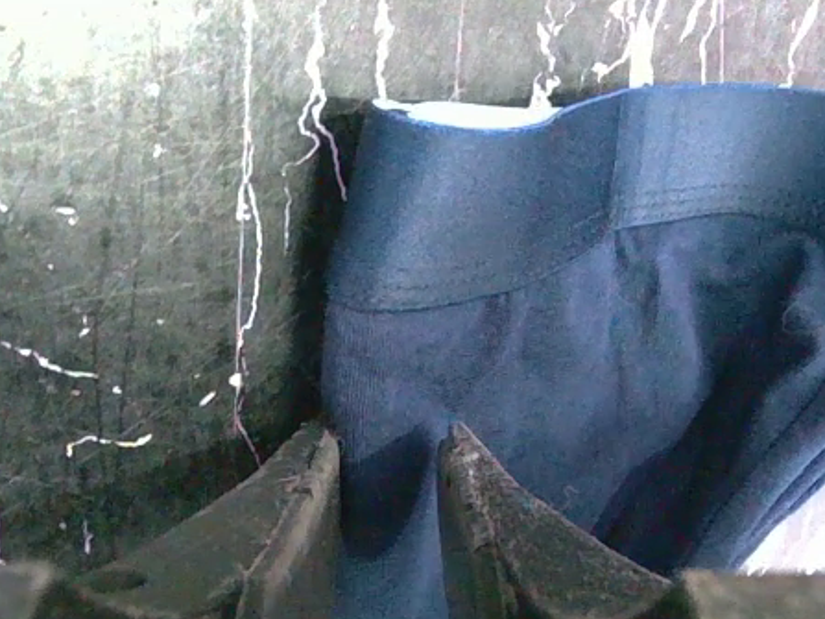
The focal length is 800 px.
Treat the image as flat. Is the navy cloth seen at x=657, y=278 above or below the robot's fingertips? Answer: Above
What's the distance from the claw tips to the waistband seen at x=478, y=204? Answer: 0.046 meters
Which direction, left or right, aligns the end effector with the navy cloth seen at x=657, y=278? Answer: Right
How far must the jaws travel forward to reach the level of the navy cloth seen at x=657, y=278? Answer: 0.040 meters
